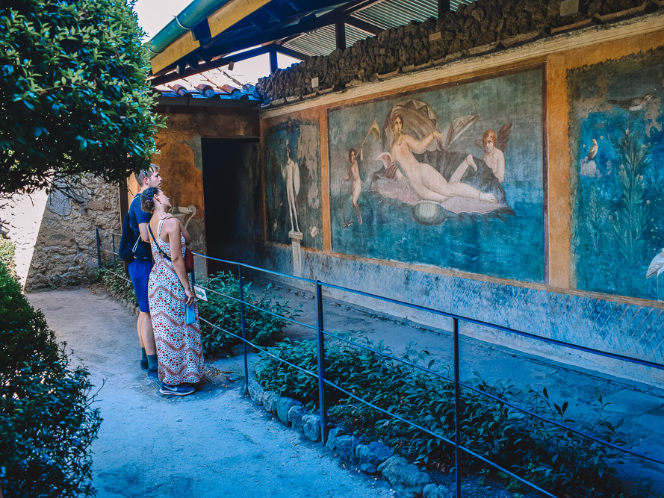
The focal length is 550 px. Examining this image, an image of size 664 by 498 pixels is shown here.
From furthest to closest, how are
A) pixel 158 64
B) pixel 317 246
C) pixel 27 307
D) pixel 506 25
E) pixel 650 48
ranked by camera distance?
pixel 317 246 > pixel 158 64 > pixel 506 25 > pixel 650 48 > pixel 27 307

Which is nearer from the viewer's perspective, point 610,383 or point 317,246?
point 610,383

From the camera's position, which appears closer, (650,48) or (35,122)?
(35,122)

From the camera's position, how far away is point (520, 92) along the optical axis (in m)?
5.73

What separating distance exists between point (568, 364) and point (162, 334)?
3944 millimetres

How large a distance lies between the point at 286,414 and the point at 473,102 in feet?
13.3

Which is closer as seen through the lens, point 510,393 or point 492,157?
point 510,393

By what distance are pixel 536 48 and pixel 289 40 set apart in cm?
594

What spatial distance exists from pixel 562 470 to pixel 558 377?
2.44 metres

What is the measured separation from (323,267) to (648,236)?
5.33 m

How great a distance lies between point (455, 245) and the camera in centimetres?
664

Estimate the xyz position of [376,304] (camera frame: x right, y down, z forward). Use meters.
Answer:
(0.65, 0.82, 8.08)

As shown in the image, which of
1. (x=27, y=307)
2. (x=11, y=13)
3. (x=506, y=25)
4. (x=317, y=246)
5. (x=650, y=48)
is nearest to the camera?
(x=11, y=13)

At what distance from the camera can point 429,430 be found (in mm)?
3272

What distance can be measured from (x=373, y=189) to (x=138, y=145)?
5134 millimetres

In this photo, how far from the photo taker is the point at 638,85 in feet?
15.3

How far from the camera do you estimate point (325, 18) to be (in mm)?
8254

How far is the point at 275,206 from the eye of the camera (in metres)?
10.5

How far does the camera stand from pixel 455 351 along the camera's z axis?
113 inches

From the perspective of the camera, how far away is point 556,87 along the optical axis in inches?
211

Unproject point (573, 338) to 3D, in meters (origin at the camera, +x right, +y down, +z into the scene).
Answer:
(2.35, 0.87, 5.33)

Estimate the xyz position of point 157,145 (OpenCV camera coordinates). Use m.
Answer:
(-2.91, -1.74, 9.31)

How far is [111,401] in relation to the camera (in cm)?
489
